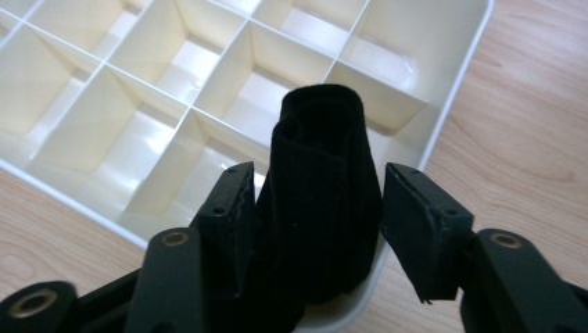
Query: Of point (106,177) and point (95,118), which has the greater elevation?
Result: point (95,118)
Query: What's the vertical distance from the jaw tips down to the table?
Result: 8.9 cm
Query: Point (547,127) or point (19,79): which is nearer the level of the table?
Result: point (547,127)
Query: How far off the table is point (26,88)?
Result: 2.5 cm
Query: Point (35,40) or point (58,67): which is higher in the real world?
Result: point (35,40)
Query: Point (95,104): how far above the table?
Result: 3.9 cm
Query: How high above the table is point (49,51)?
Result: 2.9 cm
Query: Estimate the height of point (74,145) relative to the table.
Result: 3.4 cm
